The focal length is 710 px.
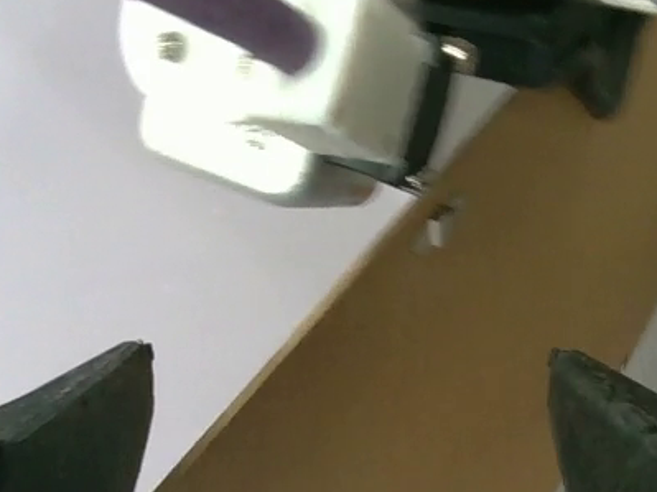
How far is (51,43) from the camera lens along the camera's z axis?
0.643 metres

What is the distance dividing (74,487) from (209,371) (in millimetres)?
610

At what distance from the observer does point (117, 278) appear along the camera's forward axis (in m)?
0.669

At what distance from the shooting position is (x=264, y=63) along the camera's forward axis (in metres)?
0.108

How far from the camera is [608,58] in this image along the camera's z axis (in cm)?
20.9

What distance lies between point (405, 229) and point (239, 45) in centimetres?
7.0

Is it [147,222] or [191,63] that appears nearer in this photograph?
[191,63]

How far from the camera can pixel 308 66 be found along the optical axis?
0.350 ft

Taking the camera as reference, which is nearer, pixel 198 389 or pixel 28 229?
pixel 28 229

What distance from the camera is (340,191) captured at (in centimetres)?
12.2

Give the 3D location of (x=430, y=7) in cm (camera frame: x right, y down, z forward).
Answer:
(2.2, -5.0, 14.9)

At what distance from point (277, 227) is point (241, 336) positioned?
0.117 metres

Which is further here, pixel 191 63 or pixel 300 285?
pixel 300 285

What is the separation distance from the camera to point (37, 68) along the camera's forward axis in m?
0.638

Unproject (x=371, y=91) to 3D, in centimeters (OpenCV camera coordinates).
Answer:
(0.7, -2.4, 11.0)

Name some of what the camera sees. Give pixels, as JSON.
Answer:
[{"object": "backing board", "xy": [437, 418]}]

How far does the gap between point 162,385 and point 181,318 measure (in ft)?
0.221

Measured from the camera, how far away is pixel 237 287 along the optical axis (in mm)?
720
